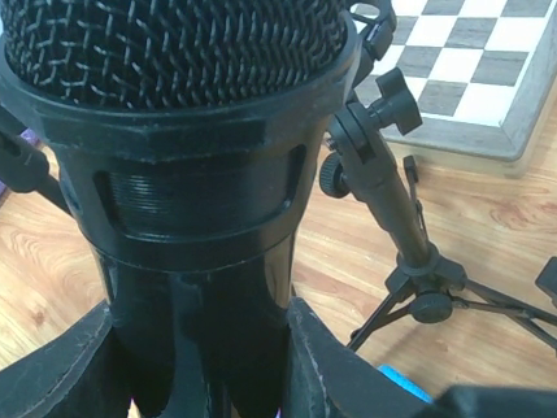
(1) Along the viewing direction, how far away is the spot at (61, 38)?
Solution: 70 mm.
(2) I need to know: is the spot at (383, 191) over 200 mm from the camera?
Solution: Yes.
(3) Estimate the real-world distance between the spot at (375, 173) and the spot at (68, 151).
Solution: 171 mm.
(4) how about the spot at (251, 414), is it farther than 300 mm from the camera
Solution: No.
(5) From where the camera is, is the spot at (465, 377) the more distant one compared to the spot at (375, 173)?
Solution: Yes.
(6) Which is further off, the spot at (447, 209) or the spot at (68, 151)?
Solution: The spot at (447, 209).
(7) What distance is there between the spot at (251, 414) and the spot at (383, 191)?
Solution: 143 mm.
(8) Using depth, how far is the spot at (447, 209) from the spot at (465, 377)?
Solution: 118 mm.
